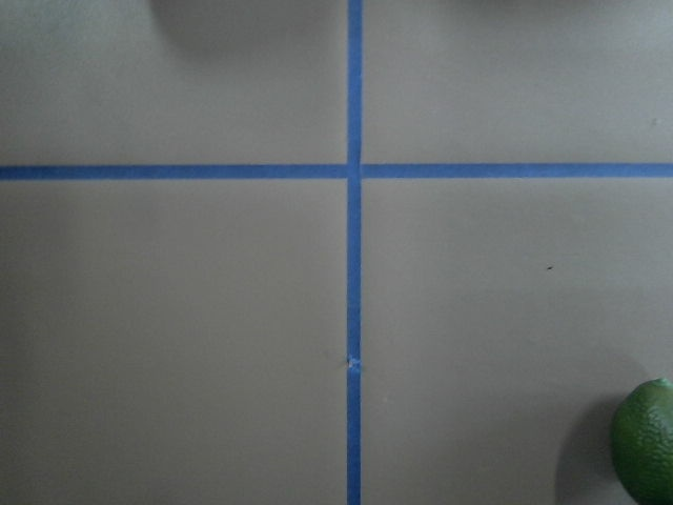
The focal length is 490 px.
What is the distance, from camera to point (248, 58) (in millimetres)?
327

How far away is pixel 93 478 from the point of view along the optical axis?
1.147ft

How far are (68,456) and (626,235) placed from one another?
0.423m

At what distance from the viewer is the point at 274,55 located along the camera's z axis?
32.7 centimetres

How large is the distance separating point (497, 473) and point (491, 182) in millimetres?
208

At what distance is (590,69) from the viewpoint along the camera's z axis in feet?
1.082

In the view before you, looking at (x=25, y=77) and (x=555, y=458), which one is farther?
(x=555, y=458)

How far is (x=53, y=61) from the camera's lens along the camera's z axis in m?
0.326

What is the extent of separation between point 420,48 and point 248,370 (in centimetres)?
25.0

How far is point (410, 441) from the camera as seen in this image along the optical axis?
1.147ft

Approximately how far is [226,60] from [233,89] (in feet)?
0.065

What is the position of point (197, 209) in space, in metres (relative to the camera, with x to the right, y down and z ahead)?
(-0.096, -0.031, 0.335)

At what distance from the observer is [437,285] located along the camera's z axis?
13.42 inches

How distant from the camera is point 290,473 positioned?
0.351 meters

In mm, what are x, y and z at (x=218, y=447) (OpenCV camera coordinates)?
(-85, 137, 349)

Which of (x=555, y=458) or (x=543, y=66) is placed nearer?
(x=543, y=66)

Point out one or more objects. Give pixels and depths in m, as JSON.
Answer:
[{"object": "green lemon", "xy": [646, 442], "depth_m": 0.304}]
